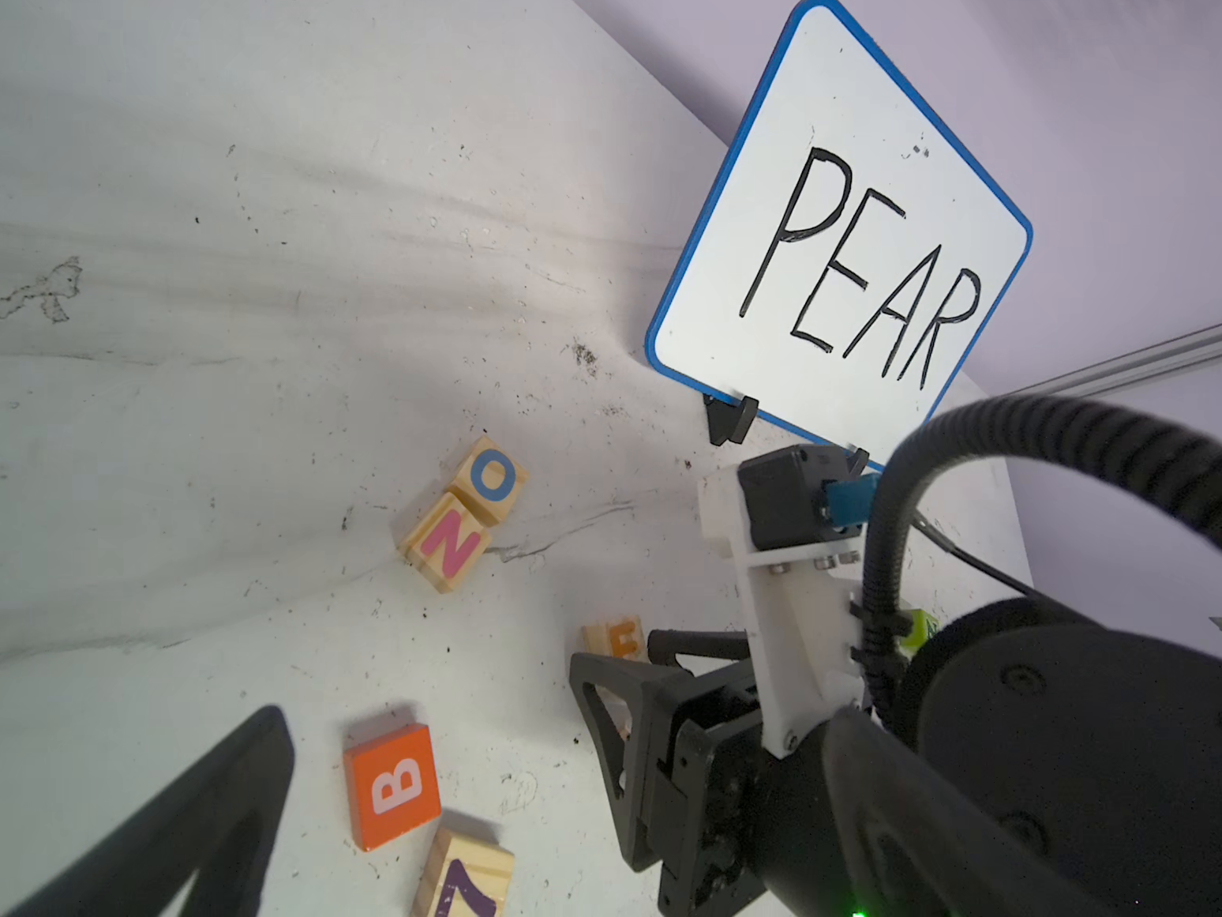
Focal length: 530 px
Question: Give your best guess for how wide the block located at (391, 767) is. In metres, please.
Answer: 0.031

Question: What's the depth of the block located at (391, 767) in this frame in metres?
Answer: 0.195

